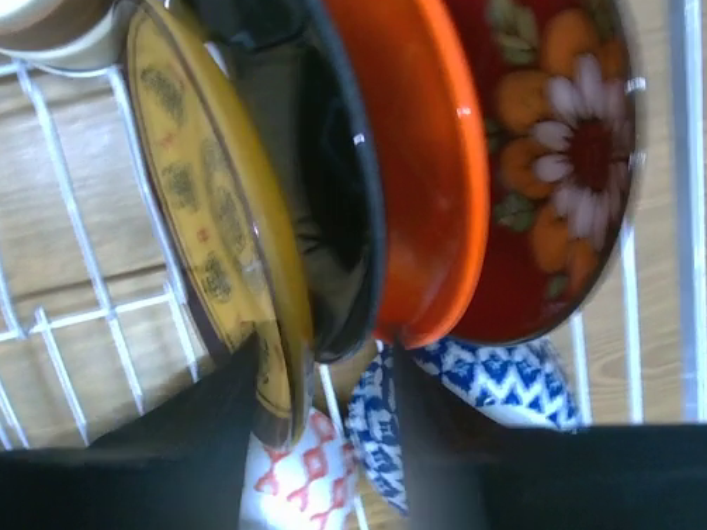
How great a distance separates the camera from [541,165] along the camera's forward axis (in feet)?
0.530

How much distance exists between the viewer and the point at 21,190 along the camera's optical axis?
254 millimetres

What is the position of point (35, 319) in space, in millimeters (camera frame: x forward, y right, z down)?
(272, -159, 27)

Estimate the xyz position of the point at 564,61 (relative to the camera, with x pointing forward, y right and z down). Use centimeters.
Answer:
(14.3, 5.5, -5.3)

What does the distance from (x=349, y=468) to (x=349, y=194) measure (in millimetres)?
170

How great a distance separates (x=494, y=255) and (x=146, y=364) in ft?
0.623

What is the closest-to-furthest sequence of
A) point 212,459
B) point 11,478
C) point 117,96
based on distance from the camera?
point 11,478
point 212,459
point 117,96

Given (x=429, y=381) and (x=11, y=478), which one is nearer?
(x=11, y=478)

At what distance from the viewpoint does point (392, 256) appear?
17.0 cm

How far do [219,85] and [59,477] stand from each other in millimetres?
96

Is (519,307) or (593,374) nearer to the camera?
(519,307)

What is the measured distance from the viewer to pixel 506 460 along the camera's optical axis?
0.137 ft

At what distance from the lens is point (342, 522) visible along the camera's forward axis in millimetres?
255

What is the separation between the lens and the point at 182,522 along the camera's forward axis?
0.255 feet

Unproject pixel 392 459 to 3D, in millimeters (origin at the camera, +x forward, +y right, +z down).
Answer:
(240, 17, 84)

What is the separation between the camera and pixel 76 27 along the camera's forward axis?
0.160 m

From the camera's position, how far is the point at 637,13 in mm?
258

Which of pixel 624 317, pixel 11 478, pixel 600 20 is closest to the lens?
pixel 11 478

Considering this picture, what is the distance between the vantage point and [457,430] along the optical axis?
0.078 meters

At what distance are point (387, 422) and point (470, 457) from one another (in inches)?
7.35

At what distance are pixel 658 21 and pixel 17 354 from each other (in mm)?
355

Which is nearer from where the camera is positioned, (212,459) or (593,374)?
(212,459)

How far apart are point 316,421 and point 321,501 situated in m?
0.035
